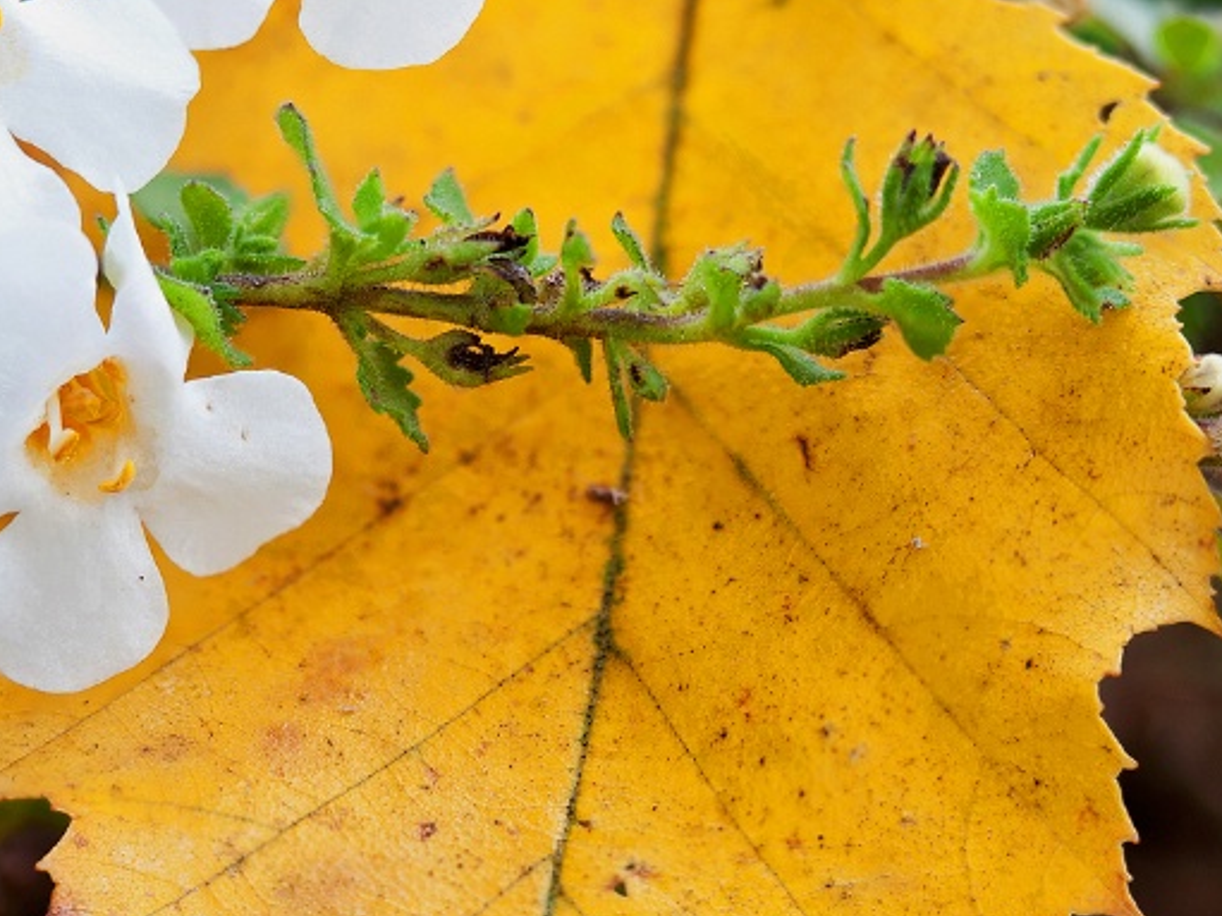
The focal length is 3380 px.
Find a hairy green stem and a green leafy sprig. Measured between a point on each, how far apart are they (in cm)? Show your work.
Hairy green stem: at (560, 307), depth ≈ 12.8 cm
Green leafy sprig: at (634, 295), depth ≈ 13.0 cm
Offset across the image ≈ 0.3 cm
Depth offset = 13.0 - 12.8 = 0.2 cm
Straight-line distance = sqrt(offset across the image^2 + depth offset^2) = sqrt(0.3^2 + 0.2^2) = 0.4 cm
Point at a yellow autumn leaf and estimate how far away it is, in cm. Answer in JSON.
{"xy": [632, 666], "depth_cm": 13.5}
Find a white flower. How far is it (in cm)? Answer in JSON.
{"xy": [70, 450], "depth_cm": 12.8}
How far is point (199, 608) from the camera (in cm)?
13.5
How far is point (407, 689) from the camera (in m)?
0.134
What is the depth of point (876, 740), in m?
0.133
